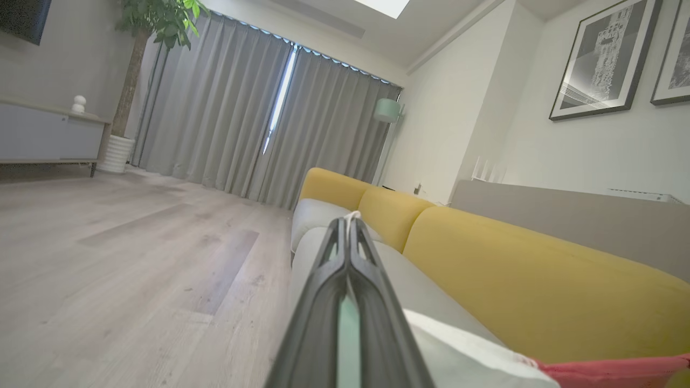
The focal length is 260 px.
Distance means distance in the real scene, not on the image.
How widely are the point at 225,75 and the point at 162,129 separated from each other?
97.7 cm

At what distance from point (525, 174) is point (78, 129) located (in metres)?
3.026

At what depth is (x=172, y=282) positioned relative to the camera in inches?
42.80

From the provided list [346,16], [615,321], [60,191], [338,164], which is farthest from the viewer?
[338,164]

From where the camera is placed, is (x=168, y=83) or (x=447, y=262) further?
(x=168, y=83)

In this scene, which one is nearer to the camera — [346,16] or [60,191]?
[60,191]

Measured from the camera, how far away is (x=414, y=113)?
2864mm

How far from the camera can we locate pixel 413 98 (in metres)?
3.041

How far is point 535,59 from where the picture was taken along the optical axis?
5.719 feet

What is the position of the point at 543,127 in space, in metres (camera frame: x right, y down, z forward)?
(1.181, -0.462, 1.530)

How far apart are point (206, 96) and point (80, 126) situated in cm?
151.7

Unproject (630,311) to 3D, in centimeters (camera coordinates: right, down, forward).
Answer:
(62.5, 23.1, 53.8)

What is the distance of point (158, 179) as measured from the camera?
9.106 ft

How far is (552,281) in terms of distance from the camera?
2.321ft

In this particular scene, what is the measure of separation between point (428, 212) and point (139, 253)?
147.3cm

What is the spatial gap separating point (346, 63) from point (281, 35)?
0.848 m

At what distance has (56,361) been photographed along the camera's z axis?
0.599 m

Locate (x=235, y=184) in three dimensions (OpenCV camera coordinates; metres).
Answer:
(-1.362, -0.270, 3.291)

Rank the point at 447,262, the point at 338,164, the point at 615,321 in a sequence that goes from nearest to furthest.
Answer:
the point at 615,321, the point at 447,262, the point at 338,164

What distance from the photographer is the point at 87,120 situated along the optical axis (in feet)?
6.050

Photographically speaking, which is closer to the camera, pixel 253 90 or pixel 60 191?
pixel 60 191

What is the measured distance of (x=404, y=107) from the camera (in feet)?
10.756

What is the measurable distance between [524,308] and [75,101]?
3101mm
